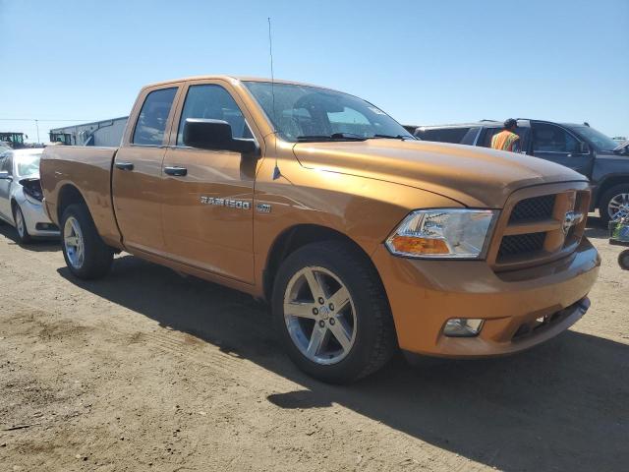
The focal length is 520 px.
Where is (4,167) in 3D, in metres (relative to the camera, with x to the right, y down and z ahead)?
(-5.35, -1.18, 8.92)

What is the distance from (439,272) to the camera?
2586mm

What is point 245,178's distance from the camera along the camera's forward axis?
3.48 metres

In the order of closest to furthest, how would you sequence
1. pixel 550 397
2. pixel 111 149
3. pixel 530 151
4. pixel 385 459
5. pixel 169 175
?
pixel 385 459 → pixel 550 397 → pixel 169 175 → pixel 111 149 → pixel 530 151

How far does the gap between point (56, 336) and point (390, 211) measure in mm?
2833

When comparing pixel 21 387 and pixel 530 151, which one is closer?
pixel 21 387

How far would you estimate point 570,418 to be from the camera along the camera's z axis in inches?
111

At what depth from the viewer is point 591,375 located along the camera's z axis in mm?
3348

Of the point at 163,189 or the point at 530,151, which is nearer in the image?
the point at 163,189

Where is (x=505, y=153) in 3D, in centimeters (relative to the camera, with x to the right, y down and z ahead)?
(127, -55, 343)

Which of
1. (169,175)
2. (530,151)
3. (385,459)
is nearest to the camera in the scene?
(385,459)

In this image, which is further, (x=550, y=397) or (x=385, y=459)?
(x=550, y=397)

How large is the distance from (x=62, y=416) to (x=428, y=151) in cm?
261

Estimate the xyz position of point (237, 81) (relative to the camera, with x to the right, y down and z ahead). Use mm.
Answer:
(-582, -1167, 3896)

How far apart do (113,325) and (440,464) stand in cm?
287

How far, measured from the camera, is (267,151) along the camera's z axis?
11.3ft

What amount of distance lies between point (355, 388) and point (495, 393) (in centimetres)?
84

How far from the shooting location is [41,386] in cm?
314

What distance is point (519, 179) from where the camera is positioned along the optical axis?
2.79 meters

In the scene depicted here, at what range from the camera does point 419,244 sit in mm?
2639

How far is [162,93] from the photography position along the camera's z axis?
458cm

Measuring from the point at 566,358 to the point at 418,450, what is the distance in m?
1.66

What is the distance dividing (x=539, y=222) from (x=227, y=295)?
3.11 m
